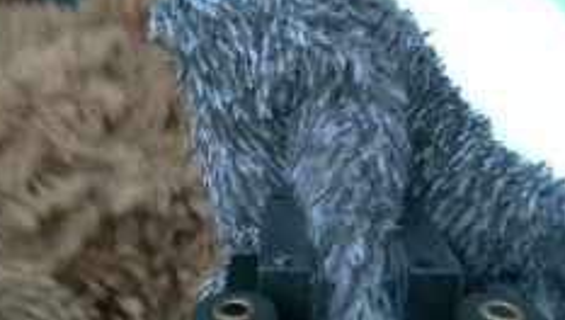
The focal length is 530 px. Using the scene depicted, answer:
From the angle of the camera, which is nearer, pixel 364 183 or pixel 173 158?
pixel 364 183

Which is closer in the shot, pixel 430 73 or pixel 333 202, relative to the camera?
pixel 333 202

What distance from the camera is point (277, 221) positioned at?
3.51 inches

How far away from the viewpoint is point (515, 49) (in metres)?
0.243

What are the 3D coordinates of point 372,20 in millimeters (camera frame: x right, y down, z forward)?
(19, -29, 113)

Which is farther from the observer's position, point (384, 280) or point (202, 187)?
point (202, 187)

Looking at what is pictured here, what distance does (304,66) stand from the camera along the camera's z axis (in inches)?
3.93

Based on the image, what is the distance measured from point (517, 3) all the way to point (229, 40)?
0.204 meters

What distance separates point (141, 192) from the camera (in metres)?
0.104

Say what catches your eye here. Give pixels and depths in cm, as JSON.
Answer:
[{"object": "fuzzy grey cloth", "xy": [340, 103], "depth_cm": 9.6}]

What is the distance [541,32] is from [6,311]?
24.1 cm

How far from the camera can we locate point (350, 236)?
81 mm

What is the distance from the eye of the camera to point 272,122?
102mm

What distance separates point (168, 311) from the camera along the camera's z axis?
0.102 metres

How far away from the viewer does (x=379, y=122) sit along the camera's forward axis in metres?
0.092

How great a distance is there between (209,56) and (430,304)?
6.1 cm

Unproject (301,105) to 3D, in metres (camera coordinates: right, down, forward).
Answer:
(0.004, -0.010, 0.099)

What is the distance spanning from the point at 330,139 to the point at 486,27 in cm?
19.5
